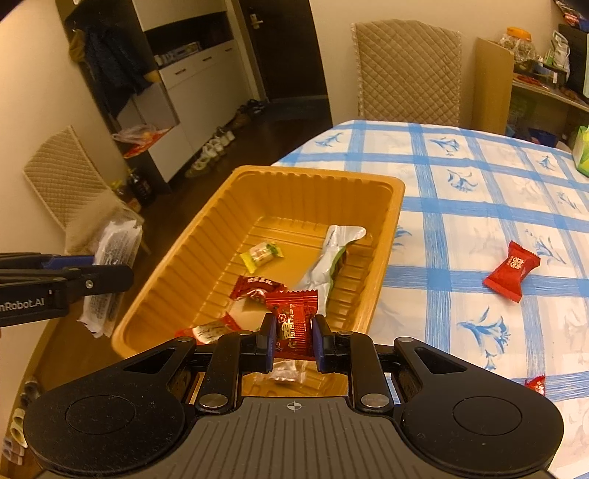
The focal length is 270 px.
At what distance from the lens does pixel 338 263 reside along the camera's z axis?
0.900 feet

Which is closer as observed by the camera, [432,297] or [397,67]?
[432,297]

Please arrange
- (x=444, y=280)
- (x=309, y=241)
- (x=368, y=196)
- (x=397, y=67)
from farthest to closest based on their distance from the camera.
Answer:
(x=397, y=67) > (x=309, y=241) > (x=368, y=196) > (x=444, y=280)

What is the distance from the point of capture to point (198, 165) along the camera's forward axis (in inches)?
80.20

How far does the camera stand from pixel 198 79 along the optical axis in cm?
192.1

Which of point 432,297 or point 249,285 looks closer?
point 432,297

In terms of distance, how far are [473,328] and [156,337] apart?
1.037ft

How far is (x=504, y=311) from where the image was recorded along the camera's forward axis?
0.712 ft

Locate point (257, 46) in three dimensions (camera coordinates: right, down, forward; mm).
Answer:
(-405, -2299, 2382)

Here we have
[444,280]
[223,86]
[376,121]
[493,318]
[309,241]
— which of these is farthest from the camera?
[223,86]

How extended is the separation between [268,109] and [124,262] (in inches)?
118.65

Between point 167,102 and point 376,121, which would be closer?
point 376,121

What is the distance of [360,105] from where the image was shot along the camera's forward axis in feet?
3.278

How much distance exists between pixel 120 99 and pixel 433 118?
201.4cm

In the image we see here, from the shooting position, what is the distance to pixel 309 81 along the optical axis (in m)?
2.553

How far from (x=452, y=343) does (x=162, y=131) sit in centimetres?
223.2

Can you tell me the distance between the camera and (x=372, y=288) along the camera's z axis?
199 mm

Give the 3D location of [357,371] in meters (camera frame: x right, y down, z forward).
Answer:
(0.017, 0.032, 0.070)

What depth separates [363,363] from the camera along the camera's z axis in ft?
0.245

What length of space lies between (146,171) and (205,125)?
713 mm

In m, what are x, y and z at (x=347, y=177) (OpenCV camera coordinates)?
(0.059, -0.086, 0.293)

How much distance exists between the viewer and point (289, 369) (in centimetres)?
22.7

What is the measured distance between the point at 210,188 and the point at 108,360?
1.333 metres
